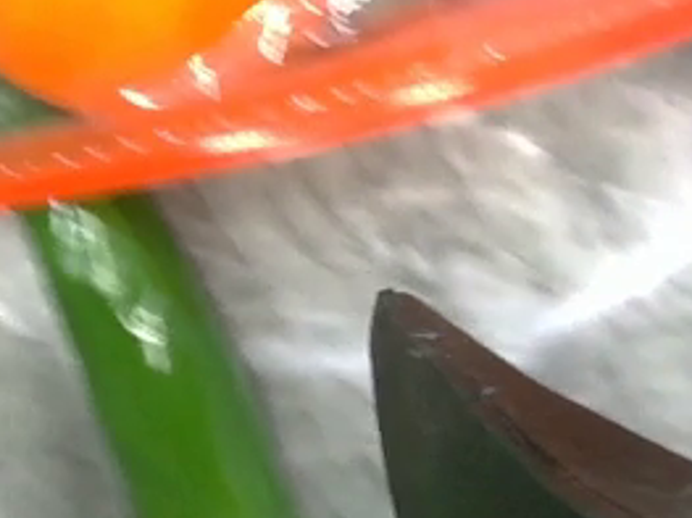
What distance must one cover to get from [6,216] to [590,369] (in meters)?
0.119

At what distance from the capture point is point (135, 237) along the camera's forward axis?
0.607 feet

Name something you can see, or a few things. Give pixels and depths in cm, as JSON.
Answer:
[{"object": "red-orange zip strip", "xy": [314, 95], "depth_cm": 15.4}, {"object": "green pepper", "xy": [159, 372], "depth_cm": 18.7}]

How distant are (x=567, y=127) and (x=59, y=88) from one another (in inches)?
4.00

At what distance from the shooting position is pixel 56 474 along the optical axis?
21.0cm

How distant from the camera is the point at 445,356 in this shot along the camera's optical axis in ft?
0.385

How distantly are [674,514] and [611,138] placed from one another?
141 millimetres

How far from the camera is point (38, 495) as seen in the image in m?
0.210

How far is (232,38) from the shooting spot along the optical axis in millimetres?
151

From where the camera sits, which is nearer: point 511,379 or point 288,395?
point 511,379

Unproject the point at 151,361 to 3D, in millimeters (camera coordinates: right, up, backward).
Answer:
(-35, -19, -186)

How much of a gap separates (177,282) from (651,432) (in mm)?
96

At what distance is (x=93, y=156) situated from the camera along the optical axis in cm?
15.7

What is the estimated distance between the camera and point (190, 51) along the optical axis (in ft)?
0.492

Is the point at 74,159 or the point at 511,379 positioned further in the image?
the point at 74,159

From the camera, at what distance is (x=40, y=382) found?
0.682 feet

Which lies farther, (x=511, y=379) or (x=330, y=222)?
(x=330, y=222)

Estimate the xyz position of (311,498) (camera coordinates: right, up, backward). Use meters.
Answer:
(-0.007, -0.048, -0.212)
